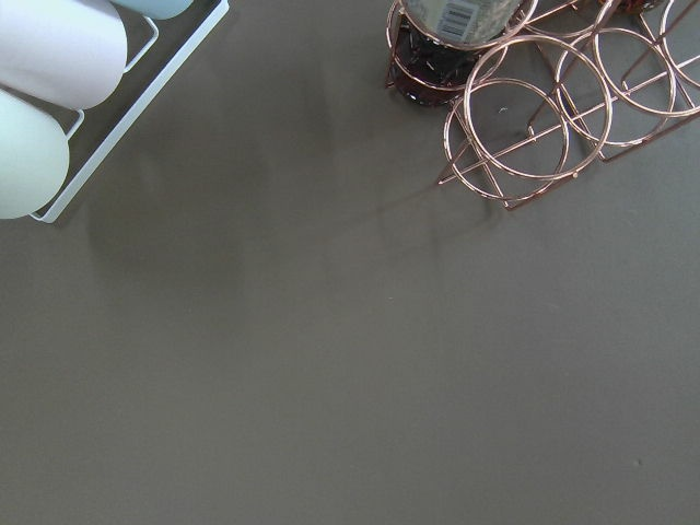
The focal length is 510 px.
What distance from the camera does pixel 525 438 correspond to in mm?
395

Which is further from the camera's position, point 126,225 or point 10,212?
point 126,225

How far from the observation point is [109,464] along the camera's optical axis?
0.386m

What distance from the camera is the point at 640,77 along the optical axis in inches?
16.58

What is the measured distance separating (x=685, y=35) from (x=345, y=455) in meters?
0.446

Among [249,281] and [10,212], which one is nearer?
[10,212]

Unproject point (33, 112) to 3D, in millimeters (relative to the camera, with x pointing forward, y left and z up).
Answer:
(299, 187, 91)

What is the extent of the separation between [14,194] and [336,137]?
22.6 cm

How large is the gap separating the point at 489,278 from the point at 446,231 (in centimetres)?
5.0

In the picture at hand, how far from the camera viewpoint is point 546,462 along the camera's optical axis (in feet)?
1.292

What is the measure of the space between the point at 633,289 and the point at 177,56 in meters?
0.408

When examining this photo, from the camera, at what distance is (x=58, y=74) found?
292mm

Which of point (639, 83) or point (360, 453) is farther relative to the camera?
point (639, 83)

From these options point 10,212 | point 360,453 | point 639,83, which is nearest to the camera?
point 10,212

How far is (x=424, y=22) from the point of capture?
29.5 centimetres

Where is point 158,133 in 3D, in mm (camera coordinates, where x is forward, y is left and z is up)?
(407, 154, 105)

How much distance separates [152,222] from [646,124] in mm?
410

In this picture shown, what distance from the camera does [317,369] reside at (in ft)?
1.298

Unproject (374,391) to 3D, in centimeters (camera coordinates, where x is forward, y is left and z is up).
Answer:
(39.5, -1.9, -9.8)

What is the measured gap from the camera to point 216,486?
0.386 metres

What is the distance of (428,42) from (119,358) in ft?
1.044

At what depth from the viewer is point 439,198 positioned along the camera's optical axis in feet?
1.343

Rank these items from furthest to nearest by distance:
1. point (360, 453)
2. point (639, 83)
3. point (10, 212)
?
1. point (639, 83)
2. point (360, 453)
3. point (10, 212)
